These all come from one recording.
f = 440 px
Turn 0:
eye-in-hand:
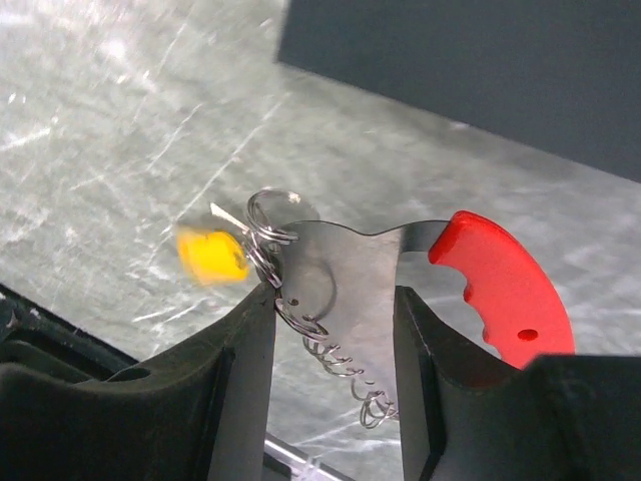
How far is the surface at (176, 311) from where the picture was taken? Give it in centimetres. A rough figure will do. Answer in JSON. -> {"value_cm": 23}
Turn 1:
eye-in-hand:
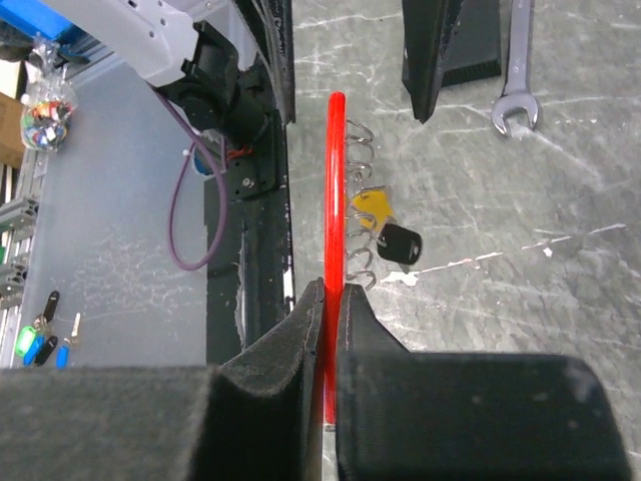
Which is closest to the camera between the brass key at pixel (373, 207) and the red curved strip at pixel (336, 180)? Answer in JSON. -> {"value": "red curved strip"}
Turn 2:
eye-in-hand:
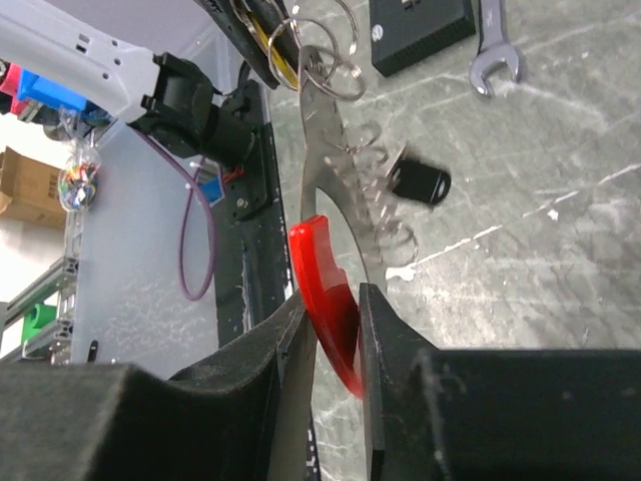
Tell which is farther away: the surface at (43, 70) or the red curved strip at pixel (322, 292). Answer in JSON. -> {"value": "surface at (43, 70)"}
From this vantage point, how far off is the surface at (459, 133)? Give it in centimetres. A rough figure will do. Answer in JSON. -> {"value_cm": 37}
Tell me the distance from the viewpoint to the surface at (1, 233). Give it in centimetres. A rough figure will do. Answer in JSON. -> {"value_cm": 252}
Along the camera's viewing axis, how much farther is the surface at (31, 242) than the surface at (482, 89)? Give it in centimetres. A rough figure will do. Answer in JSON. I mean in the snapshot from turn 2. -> {"value_cm": 226}
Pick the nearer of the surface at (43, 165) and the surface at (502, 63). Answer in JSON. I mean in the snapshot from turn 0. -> {"value": "surface at (502, 63)"}
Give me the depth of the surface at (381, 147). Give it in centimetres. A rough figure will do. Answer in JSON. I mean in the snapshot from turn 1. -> {"value_cm": 48}
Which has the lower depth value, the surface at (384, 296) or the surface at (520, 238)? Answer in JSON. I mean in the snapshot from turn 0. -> {"value": "surface at (384, 296)"}
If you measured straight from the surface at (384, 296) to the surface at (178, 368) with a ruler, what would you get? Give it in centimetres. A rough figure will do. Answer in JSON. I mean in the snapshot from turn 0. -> {"value_cm": 8}
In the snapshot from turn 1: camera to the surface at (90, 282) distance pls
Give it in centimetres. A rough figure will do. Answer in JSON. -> {"value_cm": 65}
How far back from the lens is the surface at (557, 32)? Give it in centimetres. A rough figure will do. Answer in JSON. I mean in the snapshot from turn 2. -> {"value_cm": 33}
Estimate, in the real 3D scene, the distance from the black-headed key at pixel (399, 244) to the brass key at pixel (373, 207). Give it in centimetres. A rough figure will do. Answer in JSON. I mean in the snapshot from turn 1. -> {"value_cm": 5}
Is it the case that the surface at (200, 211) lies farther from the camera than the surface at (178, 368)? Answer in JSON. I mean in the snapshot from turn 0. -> {"value": true}
